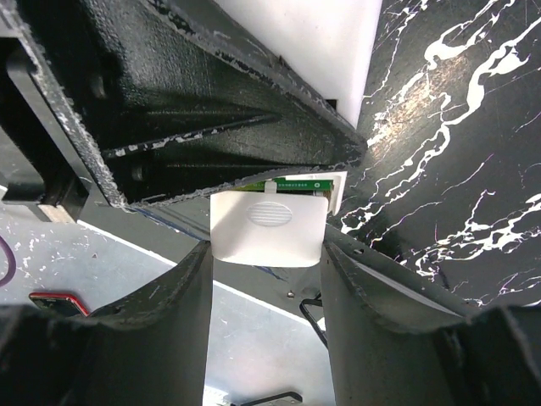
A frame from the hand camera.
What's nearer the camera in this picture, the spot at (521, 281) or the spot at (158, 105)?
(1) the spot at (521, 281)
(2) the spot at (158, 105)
(2)

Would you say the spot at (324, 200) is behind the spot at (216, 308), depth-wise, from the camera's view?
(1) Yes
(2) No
(2)

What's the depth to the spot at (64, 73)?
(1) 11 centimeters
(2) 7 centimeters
(2)

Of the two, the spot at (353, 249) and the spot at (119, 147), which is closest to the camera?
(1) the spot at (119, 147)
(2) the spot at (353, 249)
(1)

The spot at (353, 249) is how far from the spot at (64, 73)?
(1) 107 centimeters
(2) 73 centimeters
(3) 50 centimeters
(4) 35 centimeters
(4)

